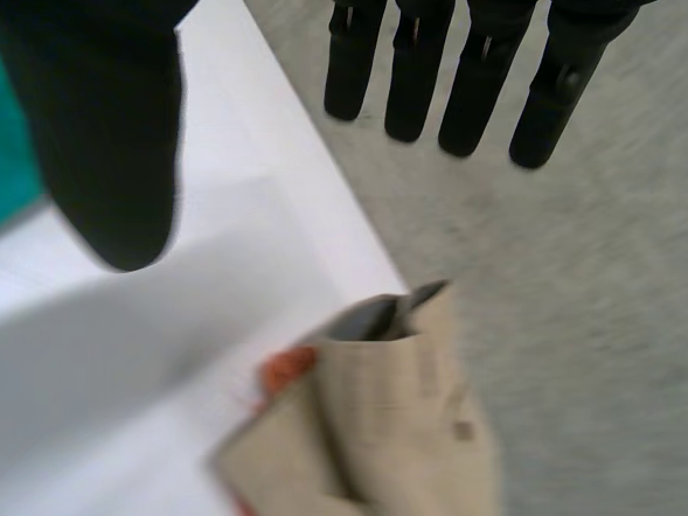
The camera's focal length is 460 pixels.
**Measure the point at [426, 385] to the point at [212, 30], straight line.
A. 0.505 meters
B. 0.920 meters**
A. 0.505 meters

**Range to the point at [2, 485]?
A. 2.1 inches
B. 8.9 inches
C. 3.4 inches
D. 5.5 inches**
B. 8.9 inches

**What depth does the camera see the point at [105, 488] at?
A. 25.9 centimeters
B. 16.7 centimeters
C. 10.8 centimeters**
A. 25.9 centimeters

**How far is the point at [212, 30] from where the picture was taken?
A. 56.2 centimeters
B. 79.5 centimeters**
A. 56.2 centimeters

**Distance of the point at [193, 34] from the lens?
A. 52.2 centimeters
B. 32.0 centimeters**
A. 52.2 centimeters

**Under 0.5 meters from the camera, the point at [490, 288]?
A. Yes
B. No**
B. No

